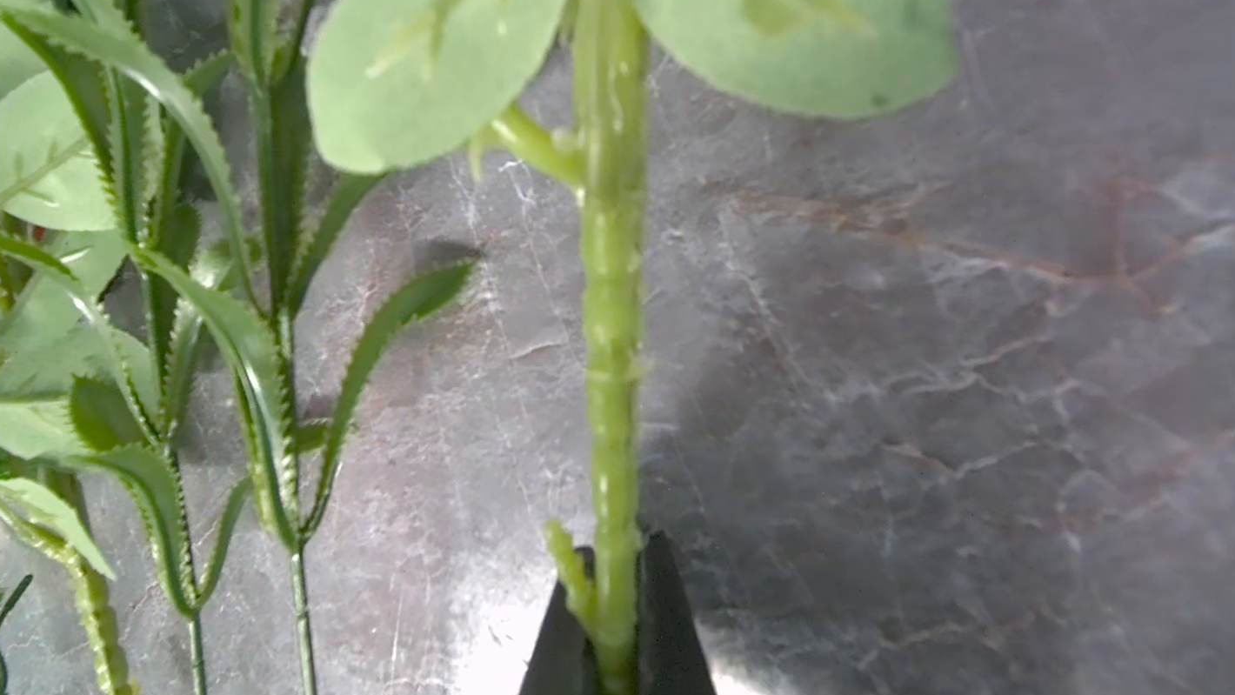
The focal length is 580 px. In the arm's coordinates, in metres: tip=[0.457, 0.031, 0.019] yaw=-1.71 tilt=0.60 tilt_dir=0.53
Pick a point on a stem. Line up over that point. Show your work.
Stem: at (297, 557)
Where the gripper would land: (626, 570)
Error right in the image ≈ -0.075 m
Error up in the image ≈ -0.011 m, after correcting for the viewing angle (in raw pixels, the point is above the landing spot)
Image right, in the arm's axes = (cos(yaw), sin(yaw)) = (cos(-1.71), sin(-1.71)) = (-0.139, -0.990)
Image up, in the arm's axes = (-sin(yaw), cos(yaw)) = (0.990, -0.139)
Move = error right · image right + error up · image up = -0.075 · (-0.139, -0.990) + (-0.011) · (0.990, -0.139) = (0.000, 0.076) m
Target = tip + move = (0.457, 0.031) + (0.000, 0.076) = (0.457, 0.107) m
Distance to move = √(0.000² + 0.076²) = 0.076 m
Lined up before the move (within 0.02 m)? 0.076 ≥ 0.02, so no
